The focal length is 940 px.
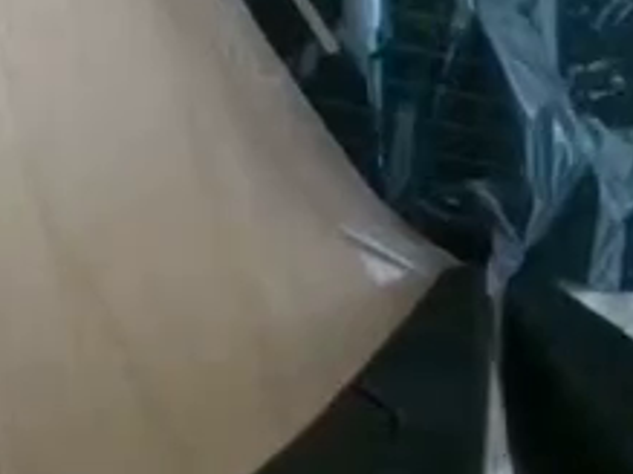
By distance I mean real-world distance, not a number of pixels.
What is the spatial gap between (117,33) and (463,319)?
0.048 metres

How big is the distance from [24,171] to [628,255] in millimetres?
66

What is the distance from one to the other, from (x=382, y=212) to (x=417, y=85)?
15 mm

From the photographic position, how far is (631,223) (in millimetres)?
103

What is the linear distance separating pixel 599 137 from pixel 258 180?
0.126ft

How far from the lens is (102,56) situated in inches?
3.95

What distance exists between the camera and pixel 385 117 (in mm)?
100

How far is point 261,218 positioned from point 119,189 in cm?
1.5

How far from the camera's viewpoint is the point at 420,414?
70 millimetres

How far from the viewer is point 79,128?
100mm

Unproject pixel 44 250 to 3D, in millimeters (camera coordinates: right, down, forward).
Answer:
(-28, 1, 99)

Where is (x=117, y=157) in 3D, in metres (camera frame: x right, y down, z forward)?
(-0.021, -0.009, 0.101)

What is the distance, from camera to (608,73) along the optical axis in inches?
4.05

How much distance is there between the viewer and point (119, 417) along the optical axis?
0.329 feet

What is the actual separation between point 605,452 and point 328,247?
45 millimetres

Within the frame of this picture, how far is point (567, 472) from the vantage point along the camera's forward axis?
7.8 cm

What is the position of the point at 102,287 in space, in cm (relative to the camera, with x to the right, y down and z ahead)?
(-2.2, 0.5, 10.0)

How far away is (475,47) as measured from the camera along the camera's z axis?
100 mm
